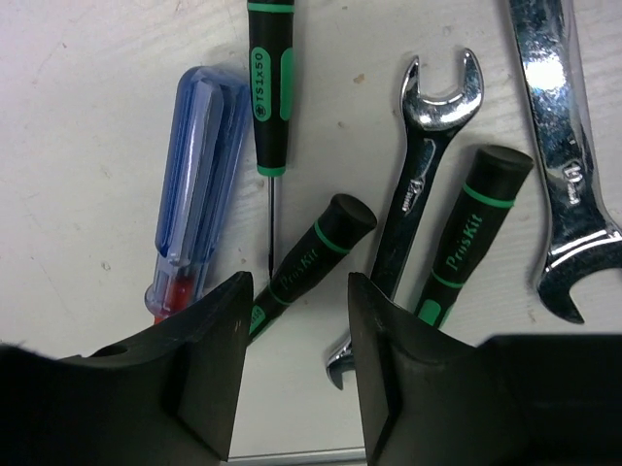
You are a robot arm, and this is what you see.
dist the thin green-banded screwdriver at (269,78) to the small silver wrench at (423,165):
6 centimetres
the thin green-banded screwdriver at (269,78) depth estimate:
11 centimetres
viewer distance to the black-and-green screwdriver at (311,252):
14 centimetres
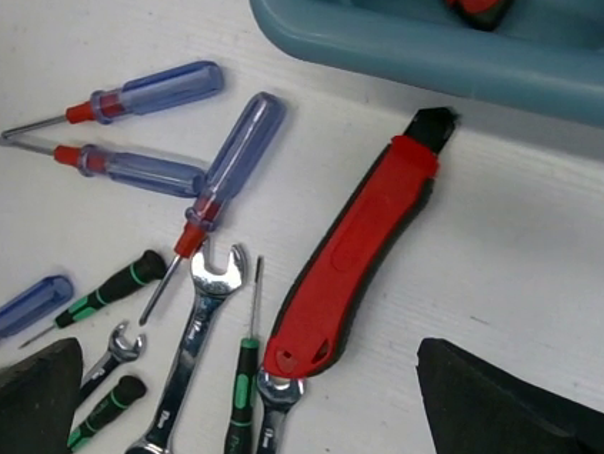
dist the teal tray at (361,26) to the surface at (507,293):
15 centimetres
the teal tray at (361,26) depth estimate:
20 centimetres
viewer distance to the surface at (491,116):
27 centimetres
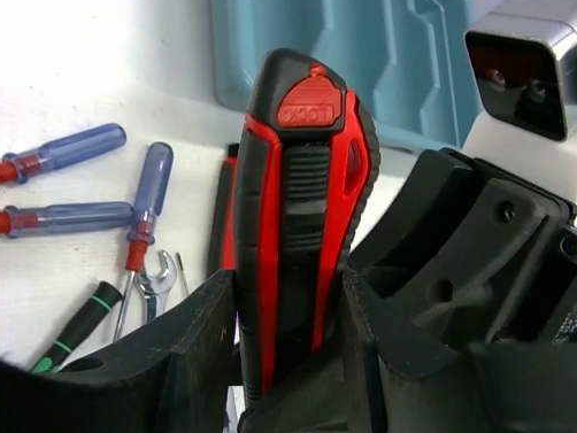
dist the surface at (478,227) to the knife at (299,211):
6 centimetres
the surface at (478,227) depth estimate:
15 centimetres
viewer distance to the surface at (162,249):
36 centimetres
